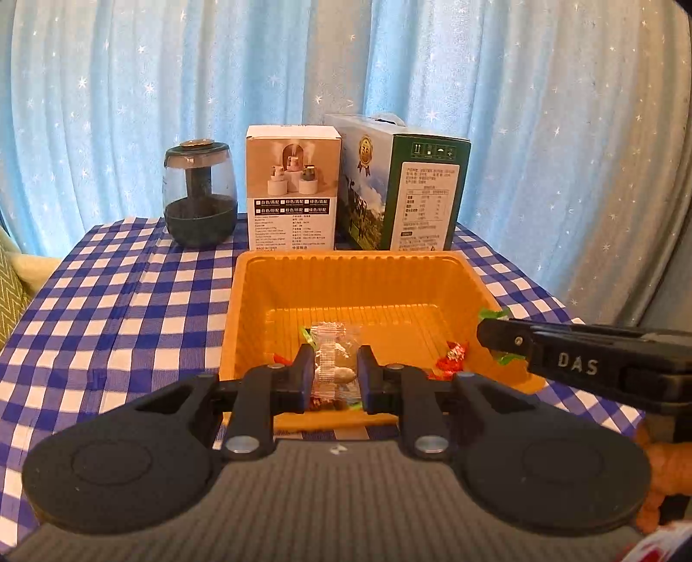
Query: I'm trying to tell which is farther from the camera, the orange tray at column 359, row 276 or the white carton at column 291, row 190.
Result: The white carton.
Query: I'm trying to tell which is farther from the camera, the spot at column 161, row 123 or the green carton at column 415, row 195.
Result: The spot at column 161, row 123.
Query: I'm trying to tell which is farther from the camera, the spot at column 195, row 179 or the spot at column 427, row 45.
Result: The spot at column 427, row 45.
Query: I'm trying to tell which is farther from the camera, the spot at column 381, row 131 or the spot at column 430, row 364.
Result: The spot at column 381, row 131.
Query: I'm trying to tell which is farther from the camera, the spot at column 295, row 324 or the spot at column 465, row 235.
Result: The spot at column 465, row 235.
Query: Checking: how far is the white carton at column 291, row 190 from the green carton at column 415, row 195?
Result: About 175 mm.
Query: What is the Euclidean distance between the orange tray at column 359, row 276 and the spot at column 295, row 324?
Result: About 93 mm.
